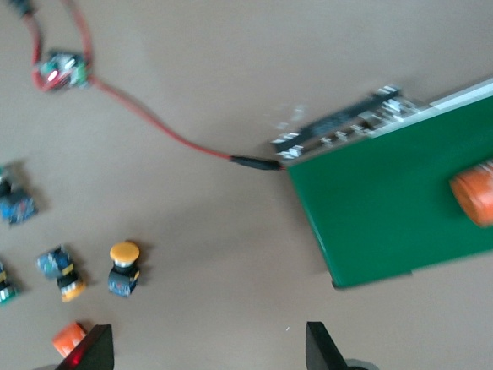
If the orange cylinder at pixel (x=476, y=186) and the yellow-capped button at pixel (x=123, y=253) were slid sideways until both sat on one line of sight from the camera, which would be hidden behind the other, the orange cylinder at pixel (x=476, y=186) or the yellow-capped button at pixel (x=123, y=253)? the yellow-capped button
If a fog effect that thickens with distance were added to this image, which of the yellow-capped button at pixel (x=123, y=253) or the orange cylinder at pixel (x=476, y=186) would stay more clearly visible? the orange cylinder
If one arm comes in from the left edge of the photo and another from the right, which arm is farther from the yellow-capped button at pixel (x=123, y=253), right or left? right
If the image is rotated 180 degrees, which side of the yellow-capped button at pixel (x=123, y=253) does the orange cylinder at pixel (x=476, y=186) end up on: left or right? left
